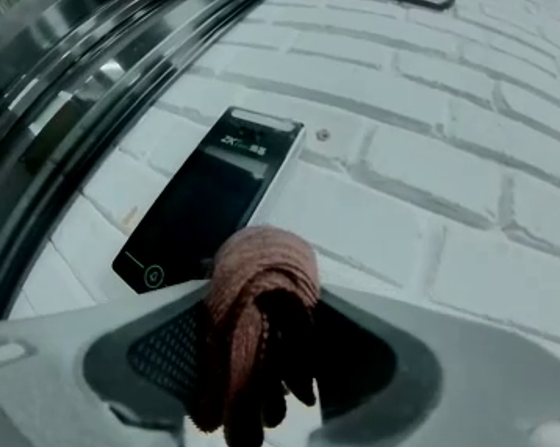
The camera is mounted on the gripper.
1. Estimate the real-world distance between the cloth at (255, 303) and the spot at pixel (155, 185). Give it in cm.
They're about 16.1 cm apart.
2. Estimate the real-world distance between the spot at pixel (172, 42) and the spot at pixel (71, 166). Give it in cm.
They're about 19.0 cm apart.
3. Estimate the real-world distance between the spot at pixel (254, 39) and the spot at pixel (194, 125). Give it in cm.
They're about 15.9 cm apart.
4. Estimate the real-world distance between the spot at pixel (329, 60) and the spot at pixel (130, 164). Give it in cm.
They're about 24.3 cm apart.
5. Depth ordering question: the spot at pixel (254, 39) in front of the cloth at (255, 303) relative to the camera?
no
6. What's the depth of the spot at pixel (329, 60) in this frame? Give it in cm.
Approximately 21.8 cm.
